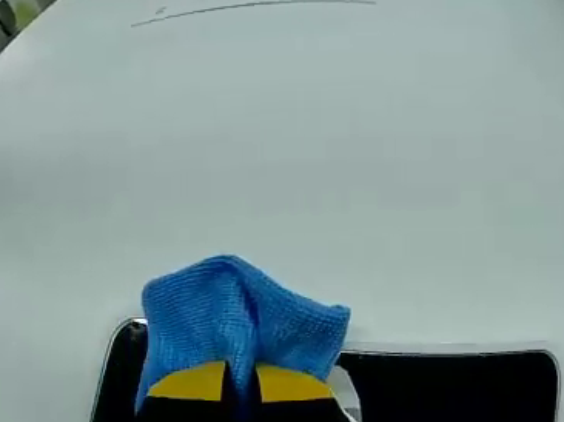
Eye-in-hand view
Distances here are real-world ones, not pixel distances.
Prompt: Distance from the spot at (352, 262) to the spot at (305, 391)? Tell me briefly.
Response: Estimated: 78 mm.

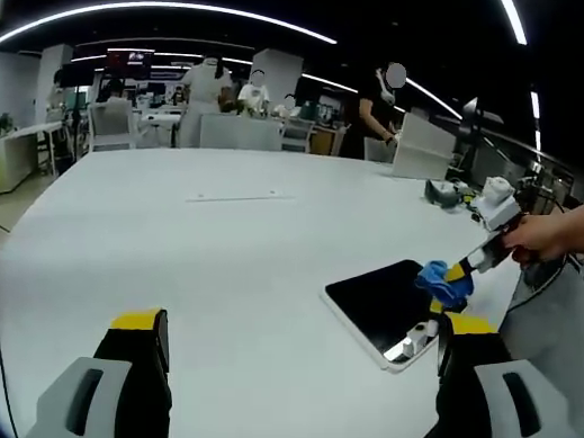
Prompt: Distance from the spot at (284, 277) to the spot at (375, 215)? Tell me briefly.
Response: Estimated: 428 mm.

